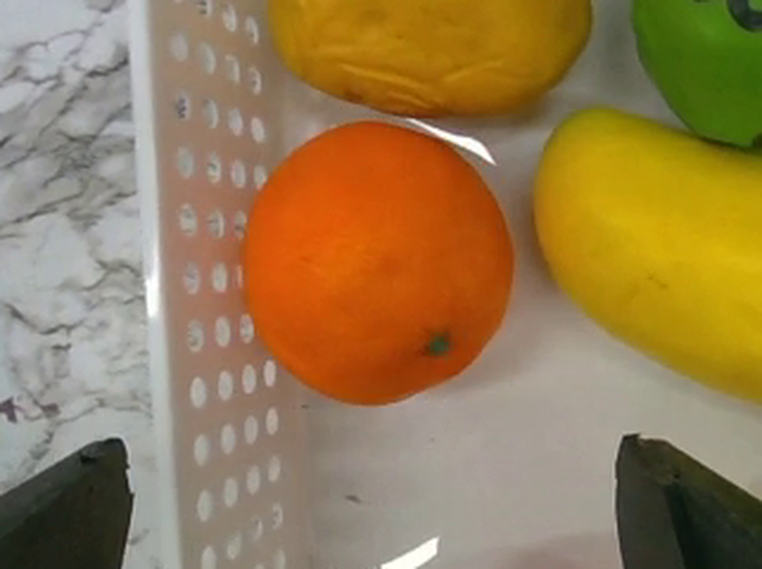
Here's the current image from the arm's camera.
(1) Which side edge of the frame is the yellow mango farthest from: right or left?
Solution: Left.
(2) If the gripper shifted slightly right, as seen from its camera, would its distance to the yellow mango become smaller or larger?
Solution: Smaller.
